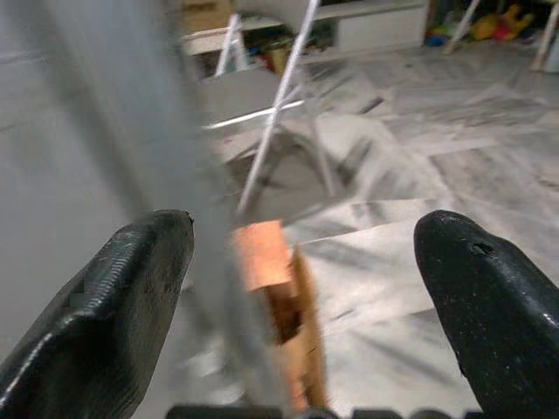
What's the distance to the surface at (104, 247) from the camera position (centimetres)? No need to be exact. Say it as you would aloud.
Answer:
seven centimetres
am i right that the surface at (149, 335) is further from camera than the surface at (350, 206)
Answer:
no
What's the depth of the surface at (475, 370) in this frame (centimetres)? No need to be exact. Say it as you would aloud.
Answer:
seven centimetres
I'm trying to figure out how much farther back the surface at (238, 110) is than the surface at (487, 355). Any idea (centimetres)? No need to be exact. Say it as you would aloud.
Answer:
eighty-nine centimetres
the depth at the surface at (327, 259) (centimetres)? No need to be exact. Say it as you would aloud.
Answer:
one hundred two centimetres
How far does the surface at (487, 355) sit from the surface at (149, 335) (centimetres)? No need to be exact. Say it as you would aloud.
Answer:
seven centimetres
